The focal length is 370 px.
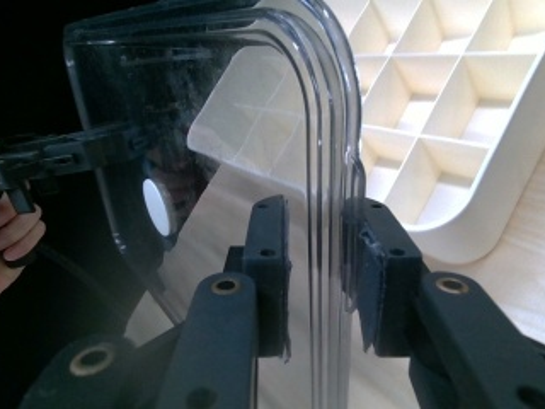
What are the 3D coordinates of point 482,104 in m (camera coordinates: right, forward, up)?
(0.153, 0.262, 0.072)

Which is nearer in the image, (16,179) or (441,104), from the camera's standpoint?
(441,104)

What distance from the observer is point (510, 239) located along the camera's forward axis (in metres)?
0.216

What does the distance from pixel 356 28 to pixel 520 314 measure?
0.262 meters

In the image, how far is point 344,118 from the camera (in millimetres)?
89

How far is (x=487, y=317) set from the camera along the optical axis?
6.0 cm

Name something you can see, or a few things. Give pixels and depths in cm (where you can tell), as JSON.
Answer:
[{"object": "tray", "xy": [469, 103], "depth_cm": 25.8}, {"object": "lid", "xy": [264, 109]}]

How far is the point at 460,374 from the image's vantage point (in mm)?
53

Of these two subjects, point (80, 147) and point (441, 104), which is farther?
point (80, 147)

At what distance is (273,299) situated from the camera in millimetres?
78

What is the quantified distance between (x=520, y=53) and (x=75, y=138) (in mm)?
321

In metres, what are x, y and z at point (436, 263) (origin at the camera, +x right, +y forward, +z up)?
(0.107, 0.236, -0.038)

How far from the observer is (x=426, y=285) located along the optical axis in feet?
0.233

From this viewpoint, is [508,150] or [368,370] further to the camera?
[368,370]

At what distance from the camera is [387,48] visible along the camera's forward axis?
0.349 metres

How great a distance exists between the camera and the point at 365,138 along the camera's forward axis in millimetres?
279

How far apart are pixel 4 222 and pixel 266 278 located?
33.0 cm

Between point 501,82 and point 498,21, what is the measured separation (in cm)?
5.0
